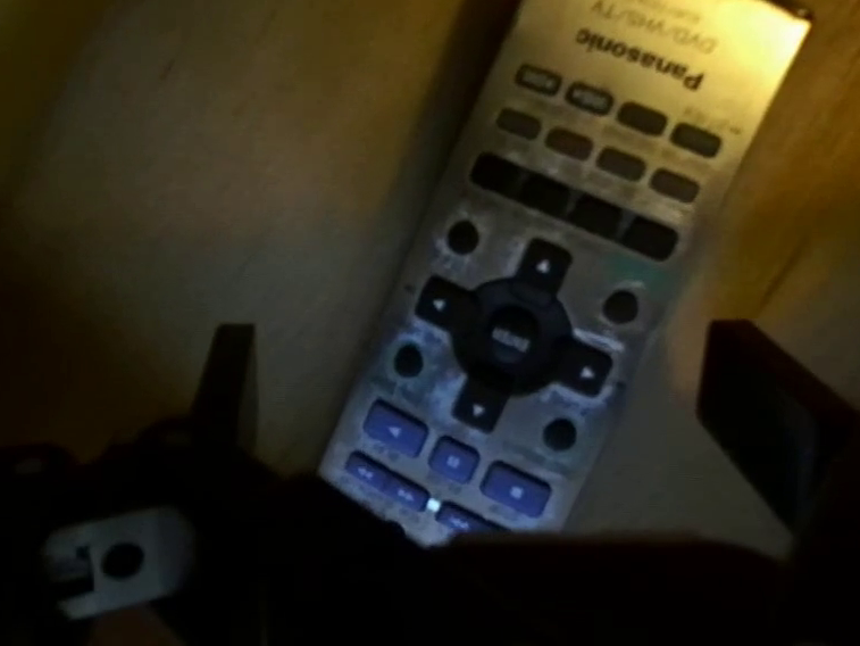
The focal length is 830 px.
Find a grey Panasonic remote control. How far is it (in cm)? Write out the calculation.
Position in the image: (652, 44)
Opposite edges: (435, 196), (671, 301)
Apparent size = √((671 - 435)² + (301 - 196)²) = 258 px
Actual size ≈ 4.8 cm
Distance = focal length × actual size / apparent size = 830 × 4.8 / 258 = 15.4 cm
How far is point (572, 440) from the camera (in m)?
0.159
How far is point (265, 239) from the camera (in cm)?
19.7
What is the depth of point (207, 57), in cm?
20.1
